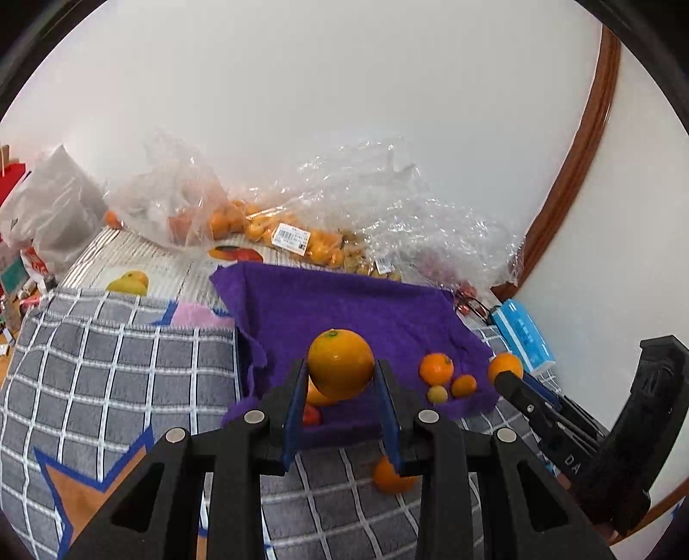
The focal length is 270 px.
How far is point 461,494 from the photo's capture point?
0.043 m

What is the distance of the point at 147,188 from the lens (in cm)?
20.6

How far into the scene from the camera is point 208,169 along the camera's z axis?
29.0cm

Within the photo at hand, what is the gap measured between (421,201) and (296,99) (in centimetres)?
27.0

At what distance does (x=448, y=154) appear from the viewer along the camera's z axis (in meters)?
0.446

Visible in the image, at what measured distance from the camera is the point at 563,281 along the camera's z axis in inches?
20.74

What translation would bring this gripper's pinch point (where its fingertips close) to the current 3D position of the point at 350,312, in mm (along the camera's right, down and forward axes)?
(14, -17, 223)

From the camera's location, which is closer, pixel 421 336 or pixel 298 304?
pixel 298 304

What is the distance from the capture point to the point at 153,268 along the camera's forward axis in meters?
0.274

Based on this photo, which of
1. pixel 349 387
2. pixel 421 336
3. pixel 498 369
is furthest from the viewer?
pixel 421 336

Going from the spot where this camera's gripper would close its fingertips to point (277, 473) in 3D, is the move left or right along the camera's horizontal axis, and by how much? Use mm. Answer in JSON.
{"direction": "left", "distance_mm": 18}

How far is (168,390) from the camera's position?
18.4cm

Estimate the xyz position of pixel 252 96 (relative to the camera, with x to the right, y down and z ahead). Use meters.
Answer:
(-0.141, -0.325, 0.315)

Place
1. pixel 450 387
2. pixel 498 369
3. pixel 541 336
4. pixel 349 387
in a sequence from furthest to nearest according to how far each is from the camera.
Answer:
pixel 541 336, pixel 450 387, pixel 498 369, pixel 349 387

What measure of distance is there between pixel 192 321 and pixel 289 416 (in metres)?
0.221

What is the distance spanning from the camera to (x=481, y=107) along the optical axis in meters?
0.375

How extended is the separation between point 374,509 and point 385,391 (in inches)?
6.53

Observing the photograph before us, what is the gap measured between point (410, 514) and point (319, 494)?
87mm

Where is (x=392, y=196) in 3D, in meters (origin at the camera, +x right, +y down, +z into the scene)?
(0.092, -0.182, 0.436)

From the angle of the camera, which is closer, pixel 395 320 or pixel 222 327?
pixel 222 327

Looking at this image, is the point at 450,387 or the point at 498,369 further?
the point at 450,387

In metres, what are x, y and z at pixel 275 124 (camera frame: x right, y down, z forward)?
(-0.107, -0.288, 0.358)

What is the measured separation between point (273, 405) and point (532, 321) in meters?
0.551

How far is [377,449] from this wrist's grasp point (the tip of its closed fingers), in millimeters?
145

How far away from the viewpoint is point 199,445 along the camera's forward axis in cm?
6.4

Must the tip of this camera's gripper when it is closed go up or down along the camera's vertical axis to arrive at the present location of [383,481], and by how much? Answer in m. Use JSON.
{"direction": "down", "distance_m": 0.117}

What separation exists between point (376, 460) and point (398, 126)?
0.502 metres
